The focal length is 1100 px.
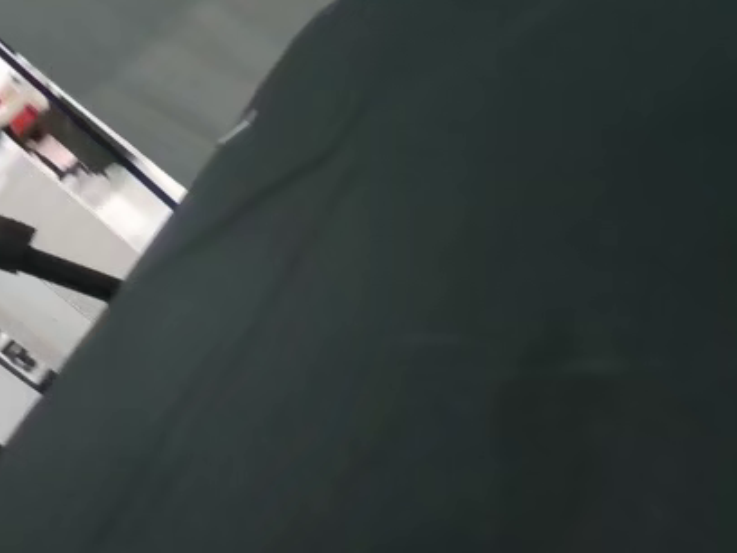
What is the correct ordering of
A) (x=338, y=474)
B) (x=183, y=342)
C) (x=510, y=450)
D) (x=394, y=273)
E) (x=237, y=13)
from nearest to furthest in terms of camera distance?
(x=510, y=450), (x=338, y=474), (x=394, y=273), (x=183, y=342), (x=237, y=13)

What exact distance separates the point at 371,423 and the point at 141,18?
174.1 cm

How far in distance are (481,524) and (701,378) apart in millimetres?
64

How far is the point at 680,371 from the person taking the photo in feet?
0.831

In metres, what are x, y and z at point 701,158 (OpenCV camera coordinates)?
(0.094, -0.033, 0.312)

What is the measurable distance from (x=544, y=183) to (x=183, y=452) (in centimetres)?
18.3

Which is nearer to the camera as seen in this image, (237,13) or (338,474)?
(338,474)

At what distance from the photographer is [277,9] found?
191.2 cm

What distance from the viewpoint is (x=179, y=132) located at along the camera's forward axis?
214.8cm

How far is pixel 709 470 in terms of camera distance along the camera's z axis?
0.225 meters

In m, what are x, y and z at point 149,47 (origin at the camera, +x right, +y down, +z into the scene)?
(-0.396, -0.413, 2.008)

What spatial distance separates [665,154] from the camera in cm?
32.9

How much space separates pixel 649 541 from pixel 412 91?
1.241 feet

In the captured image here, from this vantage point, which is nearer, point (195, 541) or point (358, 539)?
point (358, 539)

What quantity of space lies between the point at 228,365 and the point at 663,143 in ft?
0.732

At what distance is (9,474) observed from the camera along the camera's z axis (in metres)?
0.605

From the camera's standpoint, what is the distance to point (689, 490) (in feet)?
0.737

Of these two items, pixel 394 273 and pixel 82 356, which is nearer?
pixel 394 273

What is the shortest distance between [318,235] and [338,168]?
65 millimetres

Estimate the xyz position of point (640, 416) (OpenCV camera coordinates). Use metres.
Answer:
(0.062, 0.032, 0.252)

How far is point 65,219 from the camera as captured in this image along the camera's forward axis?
2.504 m

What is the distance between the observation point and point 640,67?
0.384 metres

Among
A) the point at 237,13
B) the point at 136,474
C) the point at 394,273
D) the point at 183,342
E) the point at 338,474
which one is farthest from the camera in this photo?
the point at 237,13
